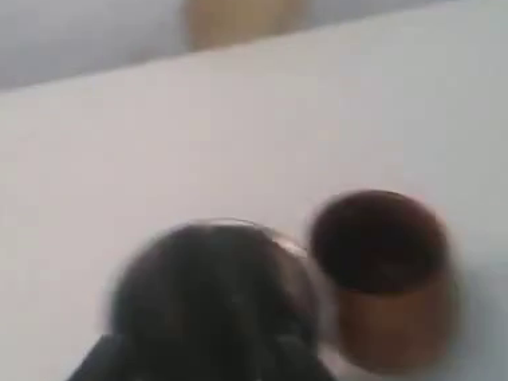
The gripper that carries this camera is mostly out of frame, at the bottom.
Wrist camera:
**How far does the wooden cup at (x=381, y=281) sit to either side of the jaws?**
Right by 11.1 cm

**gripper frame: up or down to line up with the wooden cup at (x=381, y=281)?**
Down

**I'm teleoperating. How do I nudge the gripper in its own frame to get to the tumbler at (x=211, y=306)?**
Right by 1.0 cm / down by 8.5 cm / forward by 17.1 cm

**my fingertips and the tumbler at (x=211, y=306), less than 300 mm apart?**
Yep

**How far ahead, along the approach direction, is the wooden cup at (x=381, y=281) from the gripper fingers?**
~24.0 cm

